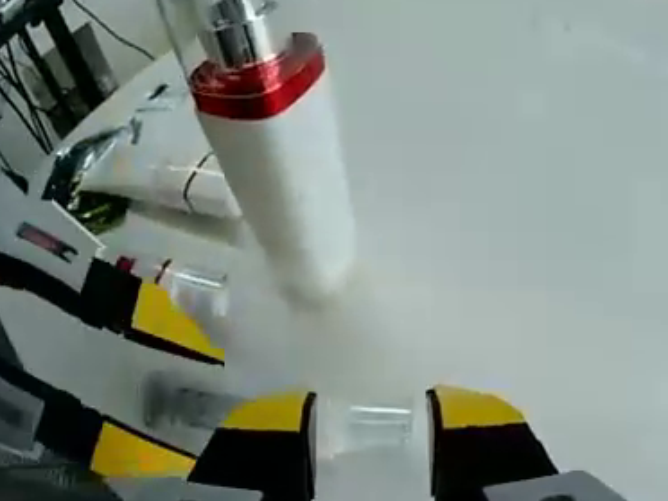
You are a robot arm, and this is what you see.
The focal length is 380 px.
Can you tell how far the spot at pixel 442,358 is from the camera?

About 17.4 cm from the camera.

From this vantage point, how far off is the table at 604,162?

That's 22.4 cm.

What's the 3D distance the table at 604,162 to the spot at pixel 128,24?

The distance is about 215.4 cm.

